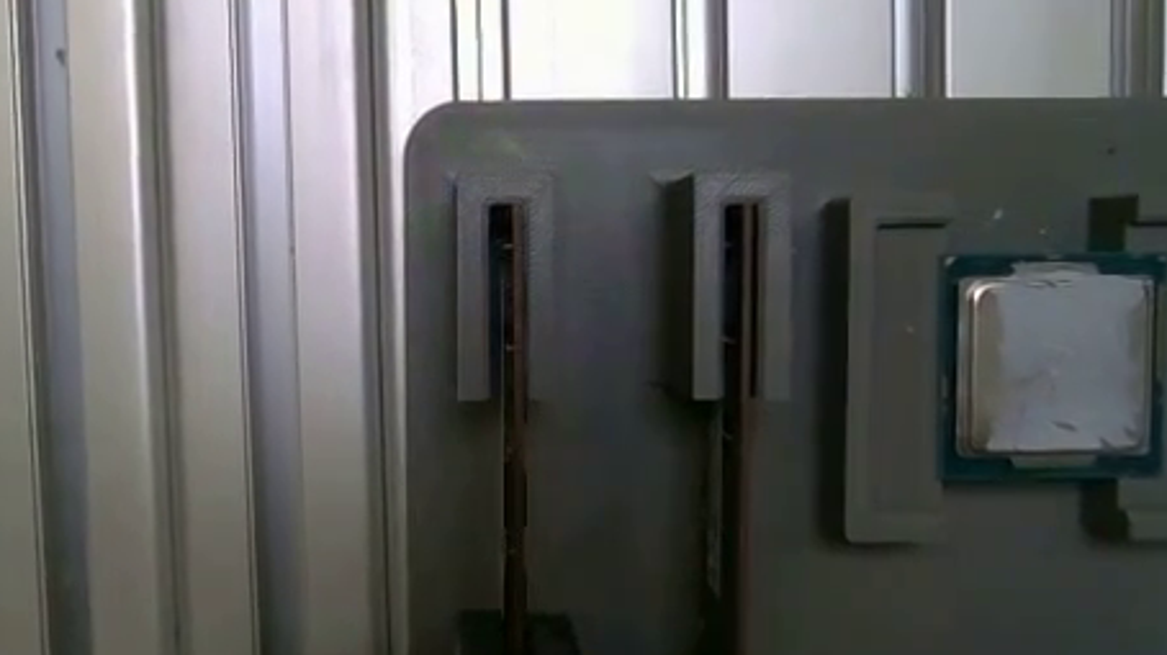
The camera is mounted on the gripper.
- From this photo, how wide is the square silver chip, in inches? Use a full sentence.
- Width-wise, the square silver chip comes in at 1.3 inches.
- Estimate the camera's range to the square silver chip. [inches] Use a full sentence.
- From the lens, the square silver chip is about 6.4 inches away.
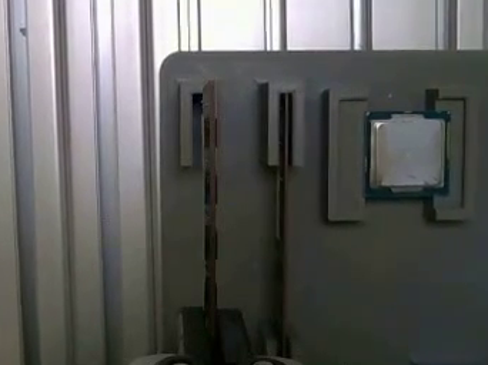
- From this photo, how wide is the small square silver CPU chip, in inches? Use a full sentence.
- Width-wise, the small square silver CPU chip comes in at 1.4 inches.
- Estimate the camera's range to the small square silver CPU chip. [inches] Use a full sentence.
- From the lens, the small square silver CPU chip is about 9.5 inches away.
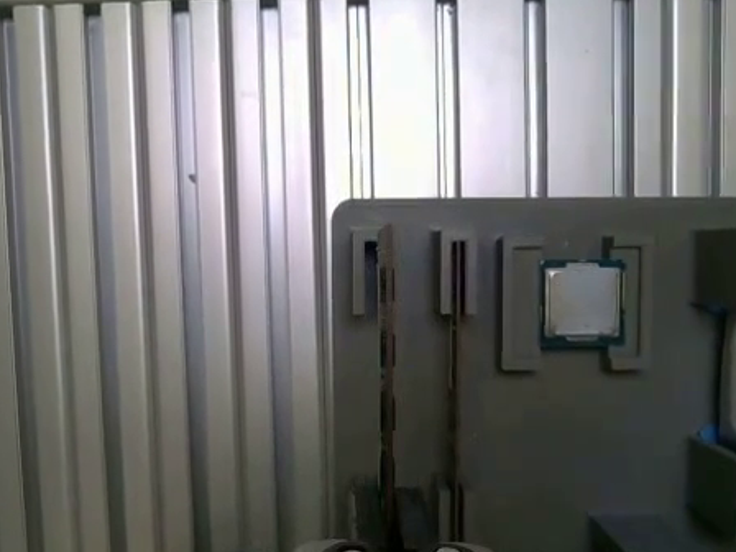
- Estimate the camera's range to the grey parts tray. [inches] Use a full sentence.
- From the lens, the grey parts tray is about 11.4 inches away.
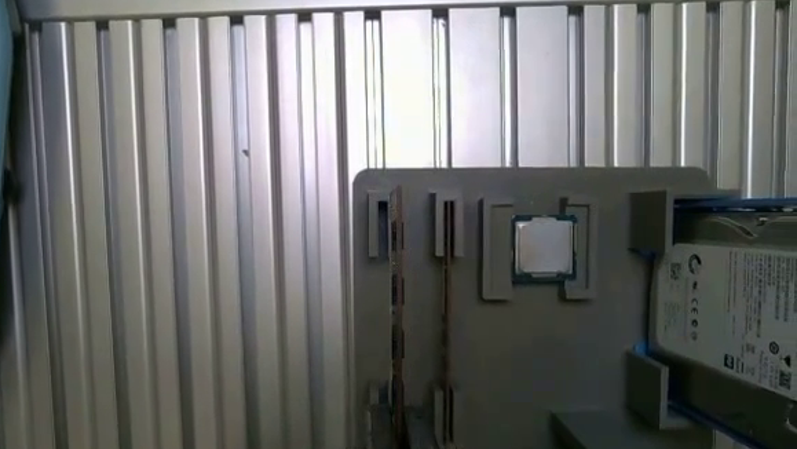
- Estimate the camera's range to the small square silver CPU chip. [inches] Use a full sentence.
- From the lens, the small square silver CPU chip is about 11.9 inches away.
